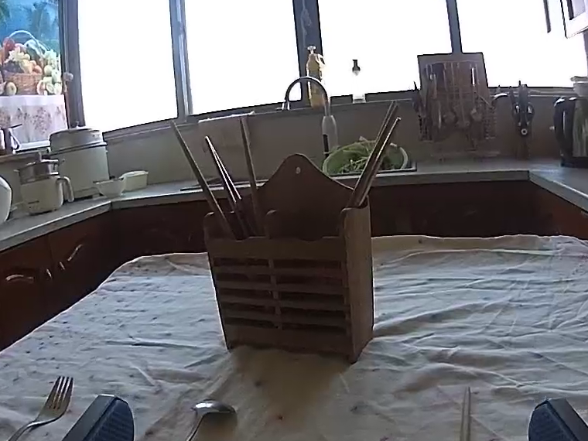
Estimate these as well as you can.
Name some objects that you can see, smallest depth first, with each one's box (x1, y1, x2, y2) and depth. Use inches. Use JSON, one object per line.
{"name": "wooden utensil holder", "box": [203, 205, 374, 362], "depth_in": 17.1}
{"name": "white rice cooker", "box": [50, 128, 109, 200], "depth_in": 70.2}

